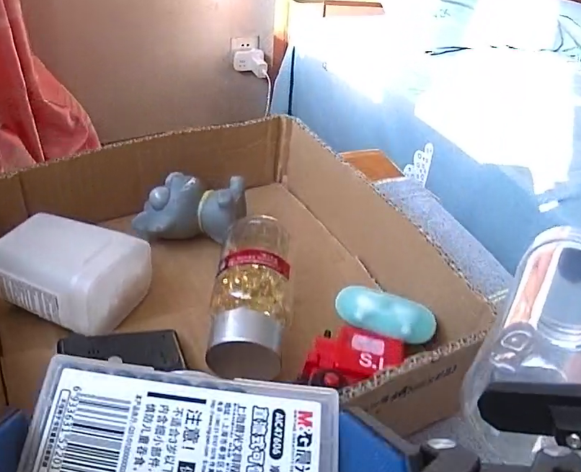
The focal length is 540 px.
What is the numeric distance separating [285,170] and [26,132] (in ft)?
2.484

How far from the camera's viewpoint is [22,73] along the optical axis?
0.932 m

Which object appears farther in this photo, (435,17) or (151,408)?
(435,17)

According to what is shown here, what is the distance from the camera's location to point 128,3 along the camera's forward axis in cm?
124.8

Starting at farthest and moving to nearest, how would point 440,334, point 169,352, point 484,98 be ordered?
1. point 484,98
2. point 440,334
3. point 169,352

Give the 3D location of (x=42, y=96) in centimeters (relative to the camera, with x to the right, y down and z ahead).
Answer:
(-49.8, -30.1, 100.4)

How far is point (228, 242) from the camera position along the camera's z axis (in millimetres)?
308

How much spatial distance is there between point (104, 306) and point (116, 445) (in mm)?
165

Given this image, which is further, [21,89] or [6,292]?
[21,89]

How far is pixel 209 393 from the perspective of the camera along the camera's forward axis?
0.462 ft

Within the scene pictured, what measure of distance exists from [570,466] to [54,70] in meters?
1.404

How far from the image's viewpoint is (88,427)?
0.416ft

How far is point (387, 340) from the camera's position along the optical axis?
11.06 inches

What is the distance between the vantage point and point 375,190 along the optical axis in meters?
0.339

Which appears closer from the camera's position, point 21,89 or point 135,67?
point 21,89

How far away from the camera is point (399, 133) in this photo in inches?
39.96

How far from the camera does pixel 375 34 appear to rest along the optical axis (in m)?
1.225

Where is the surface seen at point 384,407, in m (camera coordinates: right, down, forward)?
(0.044, 0.075, 0.231)

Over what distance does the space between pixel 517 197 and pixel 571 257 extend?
0.640 metres

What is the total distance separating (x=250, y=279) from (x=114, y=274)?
0.075 meters

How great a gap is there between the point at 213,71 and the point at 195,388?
4.752 ft

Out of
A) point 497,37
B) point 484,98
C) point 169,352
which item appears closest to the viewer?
point 169,352

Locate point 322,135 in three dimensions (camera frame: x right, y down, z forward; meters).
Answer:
(0.081, -0.238, 1.273)
